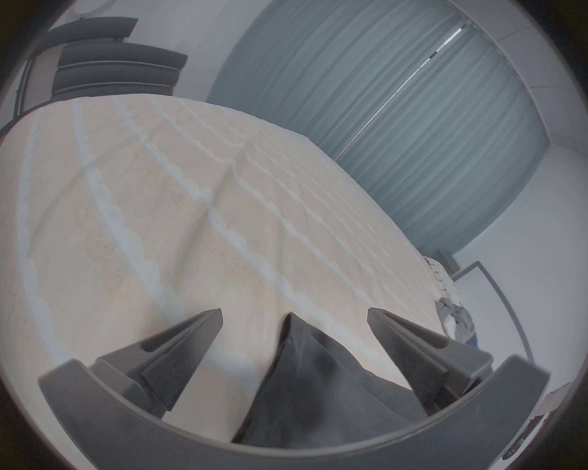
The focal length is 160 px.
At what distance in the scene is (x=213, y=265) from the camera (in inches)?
4.41

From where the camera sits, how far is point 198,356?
61 millimetres

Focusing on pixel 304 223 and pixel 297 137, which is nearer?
pixel 304 223

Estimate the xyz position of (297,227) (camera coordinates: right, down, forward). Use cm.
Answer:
(0.6, -1.0, 21.5)

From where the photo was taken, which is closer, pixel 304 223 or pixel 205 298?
pixel 205 298

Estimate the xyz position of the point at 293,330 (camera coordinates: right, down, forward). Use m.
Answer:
(0.000, 0.074, 0.112)

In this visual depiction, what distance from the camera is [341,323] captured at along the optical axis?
0.499 feet

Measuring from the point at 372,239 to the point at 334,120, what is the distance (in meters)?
1.417

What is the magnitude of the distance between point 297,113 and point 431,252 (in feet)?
7.086

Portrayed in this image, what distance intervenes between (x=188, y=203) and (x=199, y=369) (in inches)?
5.06

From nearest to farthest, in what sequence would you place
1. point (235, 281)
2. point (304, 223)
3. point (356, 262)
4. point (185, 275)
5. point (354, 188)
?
point (185, 275) → point (235, 281) → point (304, 223) → point (356, 262) → point (354, 188)

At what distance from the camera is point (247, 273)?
0.126m

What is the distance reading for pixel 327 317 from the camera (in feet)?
0.485

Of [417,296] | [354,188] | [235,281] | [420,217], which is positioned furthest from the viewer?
[420,217]

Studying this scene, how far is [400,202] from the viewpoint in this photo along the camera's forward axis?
1.395m

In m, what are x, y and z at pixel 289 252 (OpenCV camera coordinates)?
(-0.005, 0.019, 0.174)

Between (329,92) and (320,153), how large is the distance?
880 mm

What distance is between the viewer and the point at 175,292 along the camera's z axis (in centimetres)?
8.2

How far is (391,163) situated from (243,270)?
1646mm

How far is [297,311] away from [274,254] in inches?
2.35

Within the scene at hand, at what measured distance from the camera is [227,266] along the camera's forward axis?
0.389 feet

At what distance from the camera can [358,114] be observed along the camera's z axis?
1175 millimetres

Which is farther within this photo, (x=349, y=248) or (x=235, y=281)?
(x=349, y=248)
